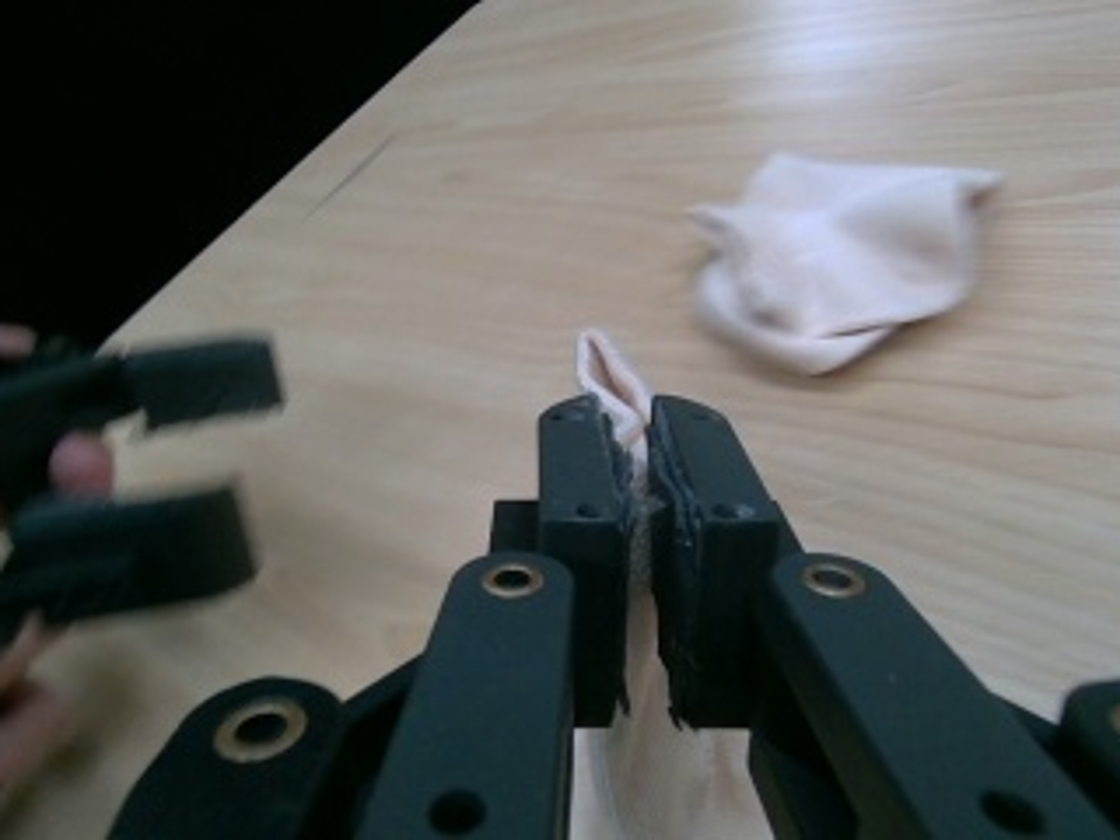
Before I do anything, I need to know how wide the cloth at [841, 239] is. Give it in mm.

78 mm.

